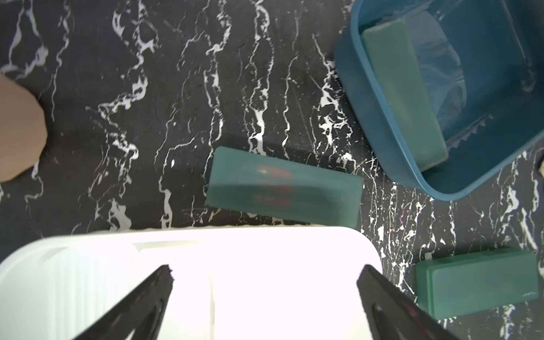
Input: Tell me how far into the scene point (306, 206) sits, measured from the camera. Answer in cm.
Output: About 24.8 centimetres
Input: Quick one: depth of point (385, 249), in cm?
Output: About 29.4 centimetres
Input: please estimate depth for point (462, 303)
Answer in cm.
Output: About 29.2 centimetres
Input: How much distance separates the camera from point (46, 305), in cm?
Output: About 16.9 centimetres
